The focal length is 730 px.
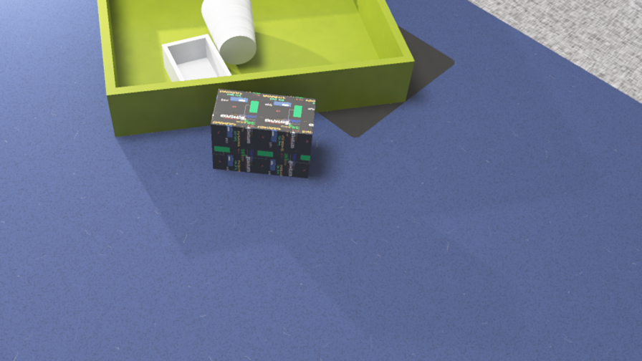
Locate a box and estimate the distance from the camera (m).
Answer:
(262,133), 0.867 m

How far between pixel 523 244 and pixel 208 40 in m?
0.50

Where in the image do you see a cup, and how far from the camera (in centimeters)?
[231, 29], 99.8 centimeters

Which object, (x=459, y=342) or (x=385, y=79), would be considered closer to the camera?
(x=459, y=342)

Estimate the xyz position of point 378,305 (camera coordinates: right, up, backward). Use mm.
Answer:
(65, -140, -816)

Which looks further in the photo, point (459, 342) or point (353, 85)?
point (353, 85)

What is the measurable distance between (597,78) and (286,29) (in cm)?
47.5

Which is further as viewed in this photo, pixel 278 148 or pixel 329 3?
pixel 329 3

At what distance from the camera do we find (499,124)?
1.02m

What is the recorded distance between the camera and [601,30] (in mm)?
2298

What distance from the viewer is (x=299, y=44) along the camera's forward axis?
1.09m

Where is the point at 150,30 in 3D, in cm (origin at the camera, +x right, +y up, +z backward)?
(-25.4, 22.3, -108.0)

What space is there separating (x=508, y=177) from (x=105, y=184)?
1.686 ft

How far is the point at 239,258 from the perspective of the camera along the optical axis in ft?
2.76

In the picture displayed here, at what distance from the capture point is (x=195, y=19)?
1.10 m

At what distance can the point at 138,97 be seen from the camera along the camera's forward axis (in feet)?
2.96

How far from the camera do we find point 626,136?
1022mm

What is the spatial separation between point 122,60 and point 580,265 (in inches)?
26.43

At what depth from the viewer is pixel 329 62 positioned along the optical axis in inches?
41.98
